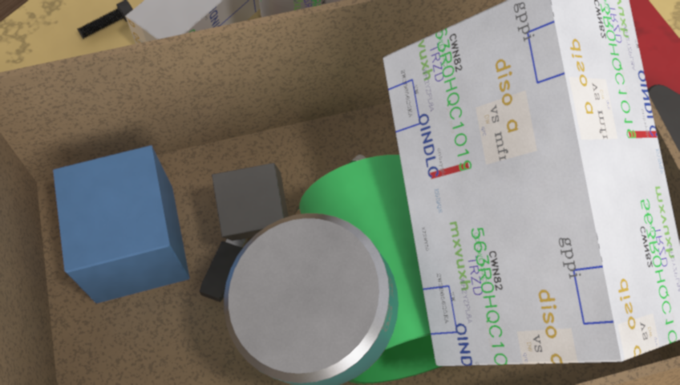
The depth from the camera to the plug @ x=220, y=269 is 52.0 cm.
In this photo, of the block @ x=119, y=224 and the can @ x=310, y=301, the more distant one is the block.
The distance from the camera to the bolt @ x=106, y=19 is 62.0 cm.
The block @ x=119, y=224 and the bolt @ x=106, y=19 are 21.4 cm apart.
